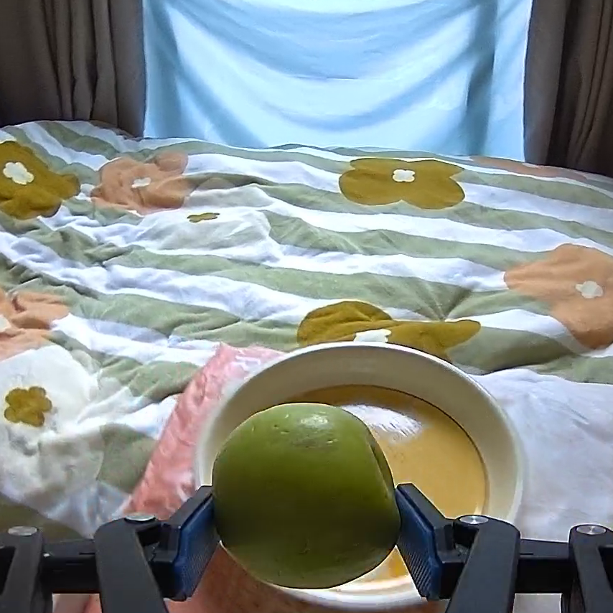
Question: How wide must the gripper open to fit around the small green fruit at (304, 487), in centimeters?
Answer: about 4.4 centimeters

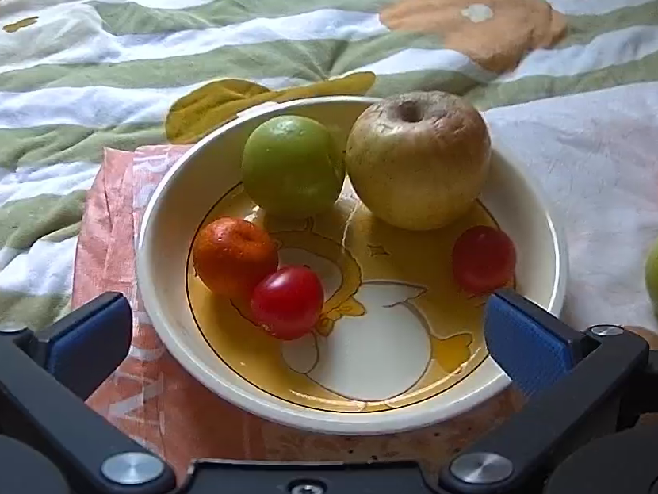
Question: How wide must the gripper open to fit around the red tomato at (286, 301), in centimeters?
Answer: about 3.2 centimeters

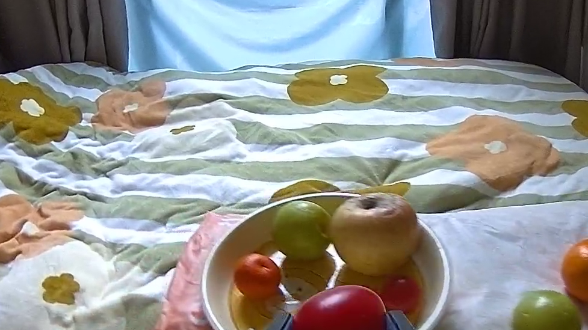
Question: How wide must the gripper open to fit around the green apple at (301, 223), in centimeters?
Answer: about 4.7 centimeters

